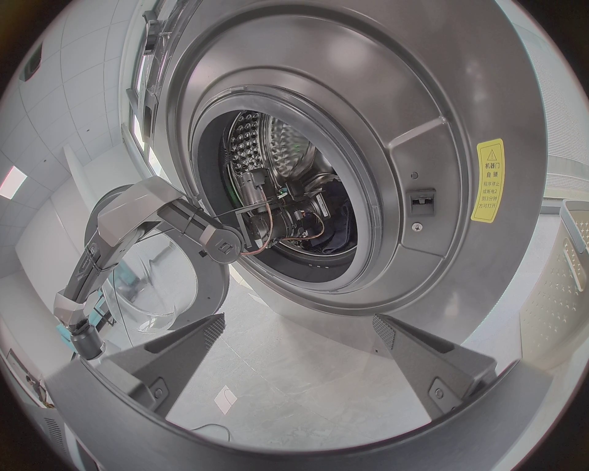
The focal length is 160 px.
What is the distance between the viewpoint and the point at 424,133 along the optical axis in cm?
6.7

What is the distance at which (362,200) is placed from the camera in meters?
0.12

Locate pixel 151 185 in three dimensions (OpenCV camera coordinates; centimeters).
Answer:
(-21.5, -7.5, 18.1)

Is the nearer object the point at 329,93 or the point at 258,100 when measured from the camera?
the point at 329,93

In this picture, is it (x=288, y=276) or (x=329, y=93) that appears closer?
(x=329, y=93)

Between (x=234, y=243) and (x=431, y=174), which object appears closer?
(x=431, y=174)

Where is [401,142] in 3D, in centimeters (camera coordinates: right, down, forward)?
(6.7, -5.8, 8.0)

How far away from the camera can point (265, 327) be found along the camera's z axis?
1.940 feet

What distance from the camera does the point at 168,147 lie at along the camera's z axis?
0.23 meters

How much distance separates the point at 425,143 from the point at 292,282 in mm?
296

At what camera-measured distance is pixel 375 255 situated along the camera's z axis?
5.91 inches

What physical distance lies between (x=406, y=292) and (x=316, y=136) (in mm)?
186

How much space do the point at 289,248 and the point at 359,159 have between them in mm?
287

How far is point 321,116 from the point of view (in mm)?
95

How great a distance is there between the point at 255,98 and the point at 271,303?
0.57 meters

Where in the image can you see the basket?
(561,287)

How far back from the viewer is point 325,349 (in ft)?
1.42

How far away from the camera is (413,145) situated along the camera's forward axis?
0.250 feet
